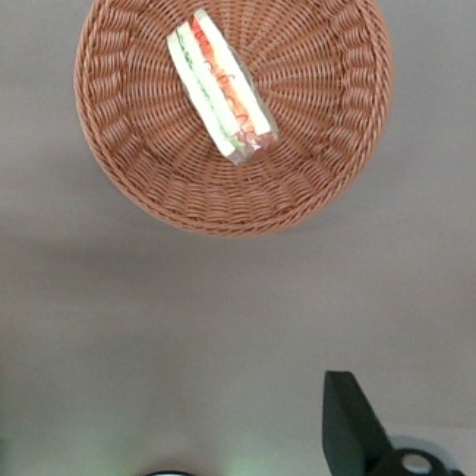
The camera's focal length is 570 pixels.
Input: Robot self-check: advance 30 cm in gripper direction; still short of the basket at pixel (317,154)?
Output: yes
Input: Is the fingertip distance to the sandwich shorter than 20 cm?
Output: no
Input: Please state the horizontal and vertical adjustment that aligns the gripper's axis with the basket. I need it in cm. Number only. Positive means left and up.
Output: [-13.0, 2.7]
